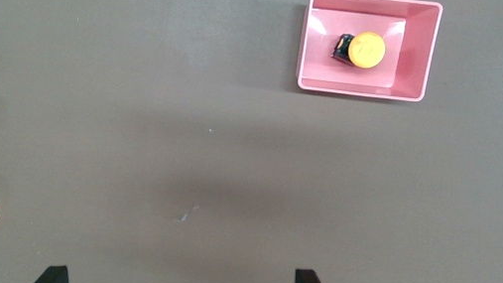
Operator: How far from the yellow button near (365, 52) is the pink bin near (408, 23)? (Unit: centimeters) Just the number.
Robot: 11.2
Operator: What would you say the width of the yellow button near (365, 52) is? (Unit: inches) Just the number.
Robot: 1.5
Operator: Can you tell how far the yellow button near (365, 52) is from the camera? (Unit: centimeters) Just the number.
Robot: 41.6
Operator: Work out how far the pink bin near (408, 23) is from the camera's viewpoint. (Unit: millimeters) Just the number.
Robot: 477
